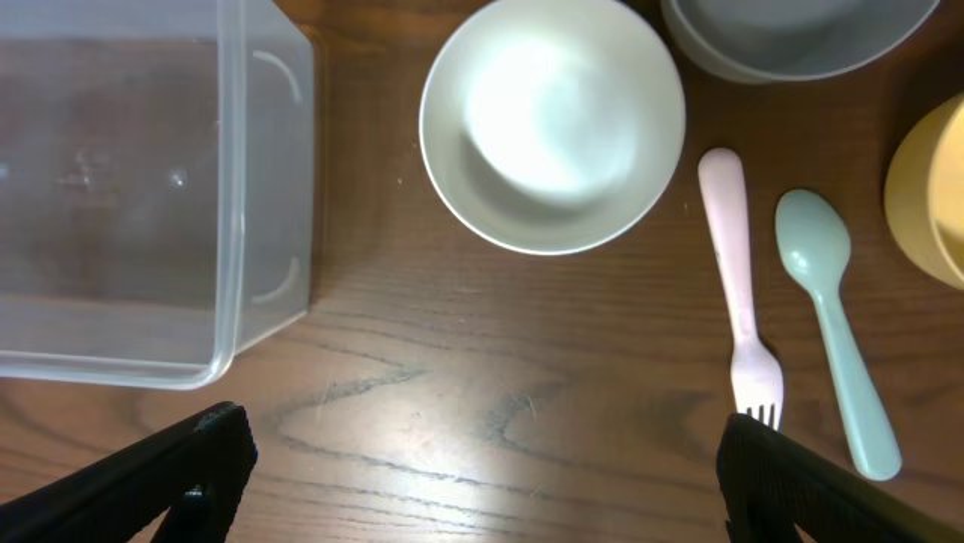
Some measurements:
Q: Under 70 cm from my fingertips to the container located at (158, 89)? (yes/no)
A: Yes.
Q: Under 9.8 cm from my fingertips to the pale green spoon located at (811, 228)? (yes/no)
A: No.
Q: Under 10 cm from my fingertips to the white bowl located at (553, 119)? (yes/no)
A: No.
